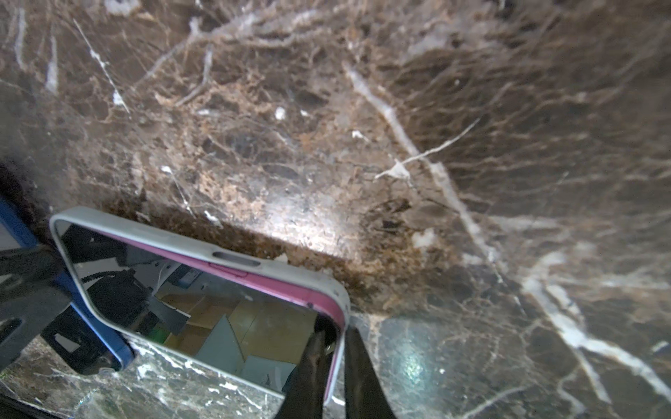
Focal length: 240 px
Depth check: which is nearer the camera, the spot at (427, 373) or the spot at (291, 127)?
the spot at (291, 127)

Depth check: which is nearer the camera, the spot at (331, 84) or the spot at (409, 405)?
the spot at (331, 84)

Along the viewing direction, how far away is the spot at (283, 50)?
3.0 inches

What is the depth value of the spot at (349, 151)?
3.3 inches

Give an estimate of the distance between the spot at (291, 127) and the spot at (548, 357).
5.1 inches

